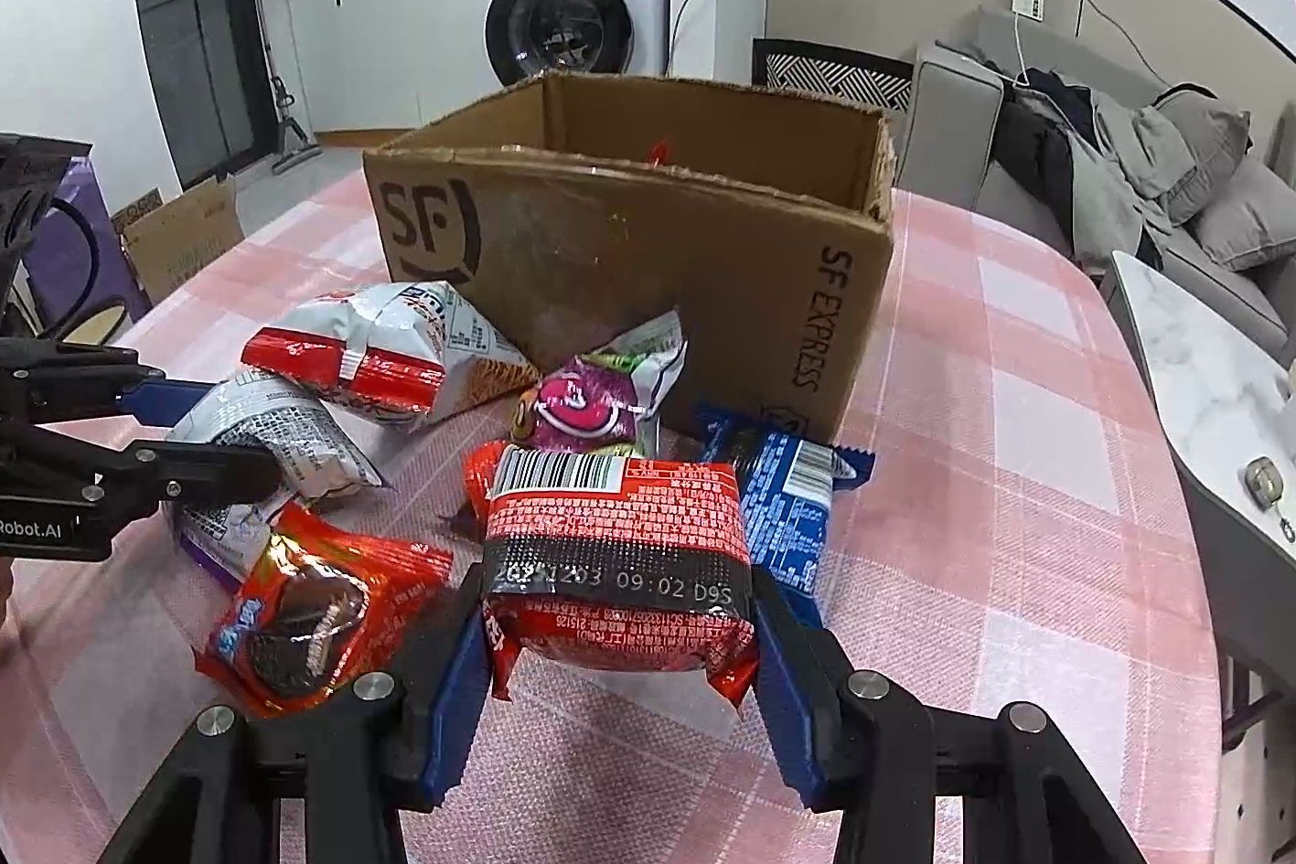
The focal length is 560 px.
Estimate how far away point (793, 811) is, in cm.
14.0
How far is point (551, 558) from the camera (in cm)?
10.3
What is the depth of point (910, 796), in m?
0.05
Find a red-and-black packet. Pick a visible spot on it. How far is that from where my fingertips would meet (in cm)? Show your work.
Where the fingertips would meet: pixel (621, 598), depth ~ 12.9 cm
Red-and-black packet: pixel (616, 532), depth ~ 10.7 cm
Forward = object depth - fingertip depth = 10.7 - 12.9 = -2.2 cm
Right of the fingertips ~ -0.1 cm
Down from the fingertips ~ -1.9 cm
Distance = sqrt(forward**2 + right**2 + down**2) = sqrt((-2.2)**2 + (-0.1)**2 + (-1.9)**2) = 2.9 cm
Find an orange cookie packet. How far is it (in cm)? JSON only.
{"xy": [310, 614], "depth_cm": 14.5}
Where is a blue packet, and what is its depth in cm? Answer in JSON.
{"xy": [786, 496], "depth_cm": 19.0}
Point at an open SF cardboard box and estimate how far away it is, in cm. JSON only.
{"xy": [639, 249], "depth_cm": 19.2}
